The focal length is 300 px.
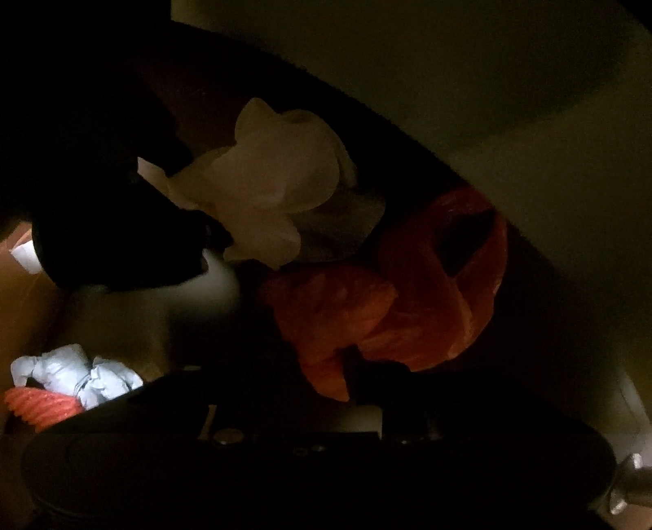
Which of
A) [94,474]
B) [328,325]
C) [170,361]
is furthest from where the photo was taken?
[170,361]

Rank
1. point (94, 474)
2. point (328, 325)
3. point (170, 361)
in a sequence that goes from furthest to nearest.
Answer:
point (170, 361) → point (328, 325) → point (94, 474)

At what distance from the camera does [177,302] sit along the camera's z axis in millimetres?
240

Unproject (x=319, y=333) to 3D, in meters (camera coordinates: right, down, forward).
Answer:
(0.000, 0.032, 0.174)

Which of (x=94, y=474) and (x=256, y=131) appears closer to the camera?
(x=94, y=474)

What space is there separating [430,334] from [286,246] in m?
0.114

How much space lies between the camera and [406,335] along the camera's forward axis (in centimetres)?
19.3

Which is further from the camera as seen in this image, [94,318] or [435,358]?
[94,318]

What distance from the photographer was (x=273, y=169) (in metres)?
0.185

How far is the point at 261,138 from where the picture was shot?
0.184 m

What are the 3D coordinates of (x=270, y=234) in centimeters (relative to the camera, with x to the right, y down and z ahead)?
(-3.2, -2.9, 19.8)

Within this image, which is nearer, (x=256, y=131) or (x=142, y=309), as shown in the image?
(x=256, y=131)

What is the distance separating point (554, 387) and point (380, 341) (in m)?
0.207

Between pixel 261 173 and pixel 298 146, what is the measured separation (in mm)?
31

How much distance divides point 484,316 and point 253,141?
0.208 meters

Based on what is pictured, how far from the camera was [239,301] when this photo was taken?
24.4 cm

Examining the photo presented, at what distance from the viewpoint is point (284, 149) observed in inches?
7.30

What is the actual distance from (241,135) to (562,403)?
0.374 m

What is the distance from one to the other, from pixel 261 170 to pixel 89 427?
0.171 meters

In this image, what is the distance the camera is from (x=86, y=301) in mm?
237

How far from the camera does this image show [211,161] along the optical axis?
0.180 m

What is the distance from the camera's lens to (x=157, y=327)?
234 millimetres

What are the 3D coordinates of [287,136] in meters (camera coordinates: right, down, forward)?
(-0.021, -0.094, 0.185)
